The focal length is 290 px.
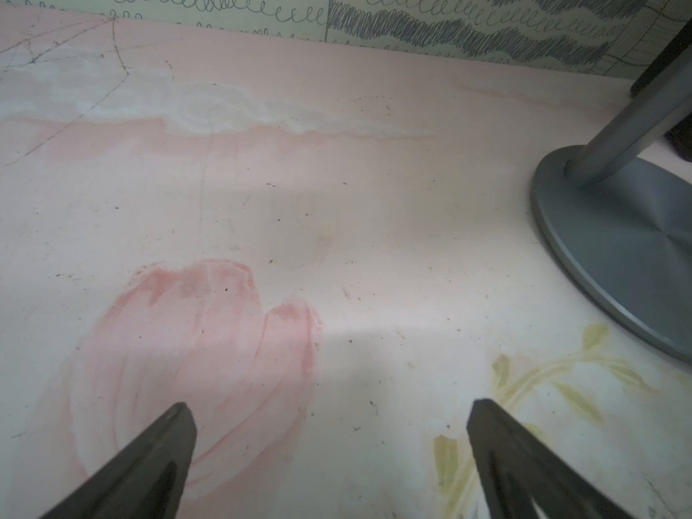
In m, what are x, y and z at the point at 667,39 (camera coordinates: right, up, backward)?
(0.443, 0.284, -0.415)

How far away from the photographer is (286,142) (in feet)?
0.761

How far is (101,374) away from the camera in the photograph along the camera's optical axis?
12.8 centimetres

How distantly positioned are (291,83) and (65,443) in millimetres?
288

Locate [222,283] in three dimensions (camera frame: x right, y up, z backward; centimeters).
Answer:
(-7.0, -1.3, -16.0)

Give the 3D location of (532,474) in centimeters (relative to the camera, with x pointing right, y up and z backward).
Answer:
(4.5, -4.8, -7.3)

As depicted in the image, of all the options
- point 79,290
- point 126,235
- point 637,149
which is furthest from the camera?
point 637,149

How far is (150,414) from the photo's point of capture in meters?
0.125

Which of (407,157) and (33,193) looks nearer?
(33,193)

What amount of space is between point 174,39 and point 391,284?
320 mm

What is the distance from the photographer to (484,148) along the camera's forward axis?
0.275m

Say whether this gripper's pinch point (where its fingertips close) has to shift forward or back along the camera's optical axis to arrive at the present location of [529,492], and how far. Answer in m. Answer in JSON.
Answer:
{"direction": "back", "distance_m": 0.021}

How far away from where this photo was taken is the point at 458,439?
0.466 feet

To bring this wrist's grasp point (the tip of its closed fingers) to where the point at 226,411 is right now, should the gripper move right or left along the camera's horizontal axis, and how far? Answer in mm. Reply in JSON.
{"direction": "left", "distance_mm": 50}

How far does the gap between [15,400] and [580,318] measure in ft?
0.979

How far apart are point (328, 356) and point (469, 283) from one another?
0.334 feet

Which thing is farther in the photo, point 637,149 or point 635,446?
point 637,149

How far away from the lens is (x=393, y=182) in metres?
0.229

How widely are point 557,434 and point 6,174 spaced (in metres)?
0.346

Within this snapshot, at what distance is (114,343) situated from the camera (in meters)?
0.136

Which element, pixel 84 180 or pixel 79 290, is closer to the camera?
pixel 79 290

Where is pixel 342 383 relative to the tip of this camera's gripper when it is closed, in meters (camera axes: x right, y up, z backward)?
(0.002, -0.009, -0.050)

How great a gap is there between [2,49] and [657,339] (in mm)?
530

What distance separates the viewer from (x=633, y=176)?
10.62 inches

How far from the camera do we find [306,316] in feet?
0.524

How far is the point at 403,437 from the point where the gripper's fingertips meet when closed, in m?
0.060

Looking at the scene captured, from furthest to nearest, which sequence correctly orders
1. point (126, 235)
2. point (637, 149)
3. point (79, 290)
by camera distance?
point (637, 149)
point (126, 235)
point (79, 290)
